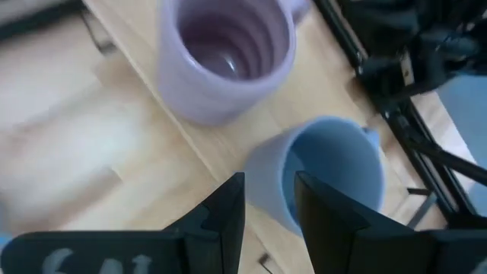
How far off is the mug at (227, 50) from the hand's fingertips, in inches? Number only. 5.6
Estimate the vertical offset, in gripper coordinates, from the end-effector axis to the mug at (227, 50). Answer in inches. 2.2 up
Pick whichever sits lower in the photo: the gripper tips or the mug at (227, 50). the gripper tips
